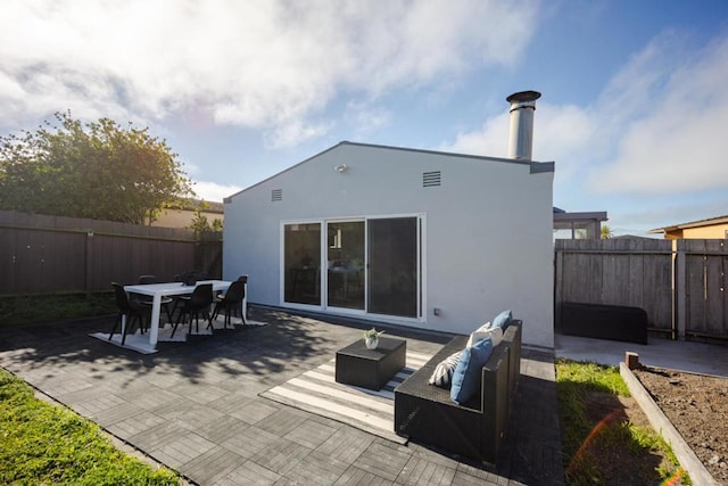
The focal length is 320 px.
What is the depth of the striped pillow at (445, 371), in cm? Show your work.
Opposite edges: (456, 351), (442, 387)
True size: about 32.5 cm
Size in pixels = sqrt((456 - 442)^2 + (387 - 351)^2) = 39 px
Depth = focal length * true size / size in pixels = 320 * 32.5 / 39 = 266.7 cm
